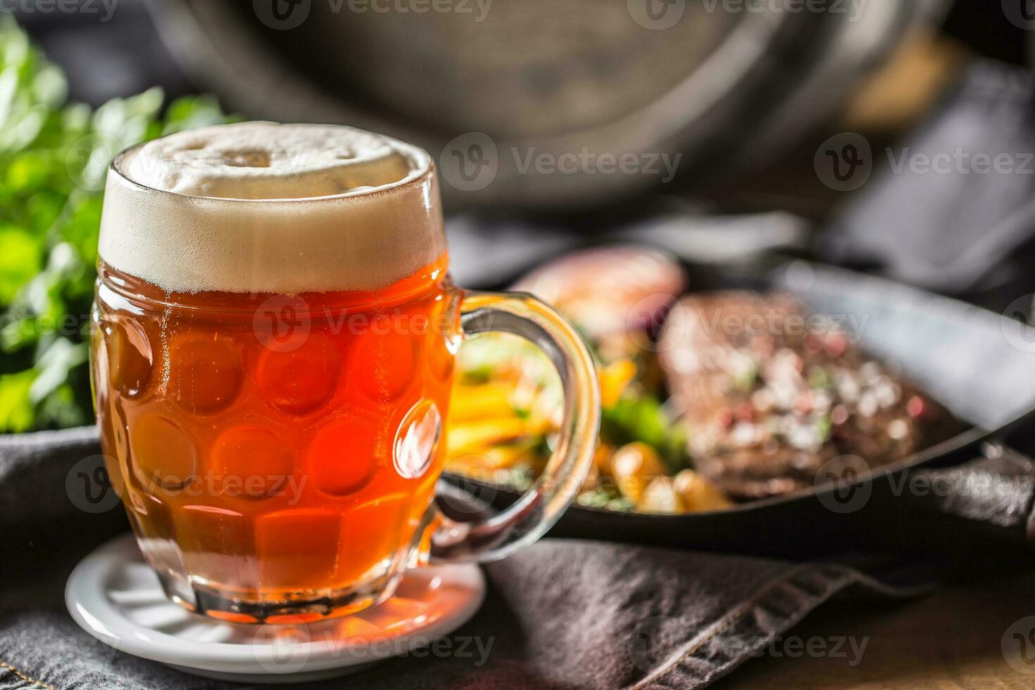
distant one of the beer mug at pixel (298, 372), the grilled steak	the grilled steak
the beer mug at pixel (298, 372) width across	14 centimeters
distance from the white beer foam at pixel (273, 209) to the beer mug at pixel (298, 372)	4 centimeters
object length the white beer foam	9 centimeters
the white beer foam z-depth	41 centimeters
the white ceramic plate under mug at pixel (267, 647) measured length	11 centimeters
